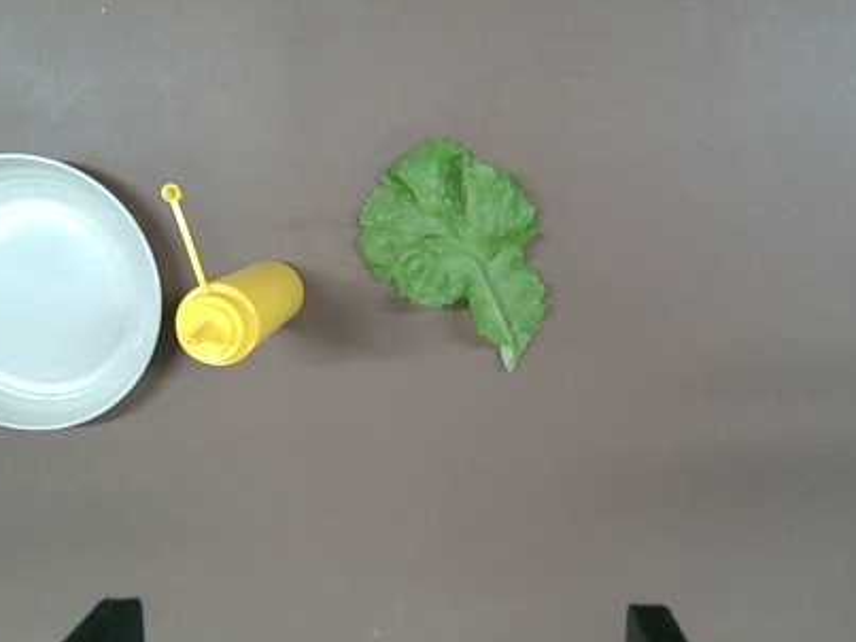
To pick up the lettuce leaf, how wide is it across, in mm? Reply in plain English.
The real-world width of the lettuce leaf is close to 141 mm.
